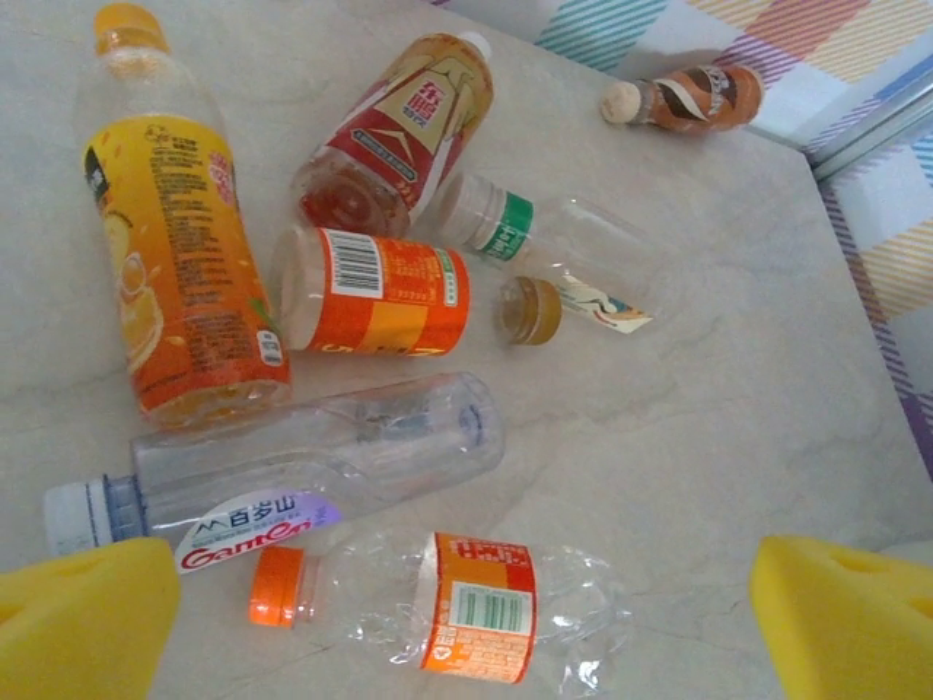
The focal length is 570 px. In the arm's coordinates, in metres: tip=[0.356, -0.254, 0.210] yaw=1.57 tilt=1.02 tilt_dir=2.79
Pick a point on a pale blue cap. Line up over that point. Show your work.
Pale blue cap: at (79, 519)
Where the gripper would land: (258, 613)
Error right in the image ~ -0.067 m
Error up in the image ~ 0.027 m
Image right, in the arm's axes = (cos(yaw), sin(yaw)) = (cos(1.57), sin(1.57)) = (0.001, 1.000)
Image up, in the arm's axes = (-sin(yaw), cos(yaw)) = (-1.000, 0.001)
Move = error right * image right + error up * image up = -0.067 * (0.001, 1.000) + 0.027 * (-1.000, 0.001) = (-0.027, -0.067) m
Target = tip + move = (0.356, -0.254) + (-0.027, -0.067) = (0.329, -0.321) m
Length of the move = sqrt((-0.027)**2 + (-0.067)**2) = 0.072 m
Already lined up (within 0.02 m)? 0.072 >= 0.02, so no
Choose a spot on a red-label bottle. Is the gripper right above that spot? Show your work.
Red-label bottle: at (401, 131)
Where the gripper would land: (258, 613)
Error right in the image ~ 0.028 m
Error up in the image ~ 0.222 m
Image right, in the arm's axes = (cos(yaw), sin(yaw)) = (cos(1.57), sin(1.57)) = (0.001, 1.000)
Image up, in the arm's axes = (-sin(yaw), cos(yaw)) = (-1.000, 0.001)
Move = error right * image right + error up * image up = 0.028 * (0.001, 1.000) + 0.222 * (-1.000, 0.001) = (-0.222, 0.028) m
Target = tip + move = (0.356, -0.254) + (-0.222, 0.028) = (0.134, -0.226) m
Length of the move = sqrt((-0.222)**2 + 0.028**2) = 0.224 m
Lined up (within 0.02 m)? 0.224 >= 0.02, so no
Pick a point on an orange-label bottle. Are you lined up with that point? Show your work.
Orange-label bottle: at (379, 292)
Where the gripper would land: (258, 613)
Error right in the image ~ 0.026 m
Error up in the image ~ 0.131 m
Image right, in the arm's axes = (cos(yaw), sin(yaw)) = (cos(1.57), sin(1.57)) = (0.001, 1.000)
Image up, in the arm's axes = (-sin(yaw), cos(yaw)) = (-1.000, 0.001)
Move = error right * image right + error up * image up = 0.026 * (0.001, 1.000) + 0.131 * (-1.000, 0.001) = (-0.131, 0.026) m
Target = tip + move = (0.356, -0.254) + (-0.131, 0.026) = (0.225, -0.228) m
Length of the move = sqrt((-0.131)**2 + 0.026**2) = 0.134 m
Lined up (within 0.02 m)? 0.134 >= 0.02, so no
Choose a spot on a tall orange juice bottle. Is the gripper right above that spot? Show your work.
Tall orange juice bottle: at (175, 263)
Where the gripper would land: (258, 613)
Error right in the image ~ -0.057 m
Error up in the image ~ 0.121 m
Image right, in the arm's axes = (cos(yaw), sin(yaw)) = (cos(1.57), sin(1.57)) = (0.001, 1.000)
Image up, in the arm's axes = (-sin(yaw), cos(yaw)) = (-1.000, 0.001)
Move = error right * image right + error up * image up = -0.057 * (0.001, 1.000) + 0.121 * (-1.000, 0.001) = (-0.121, -0.057) m
Target = tip + move = (0.356, -0.254) + (-0.121, -0.057) = (0.235, -0.311) m
Length of the move = sqrt((-0.121)**2 + (-0.057)**2) = 0.134 m
Lined up (within 0.02 m)? 0.134 >= 0.02, so no
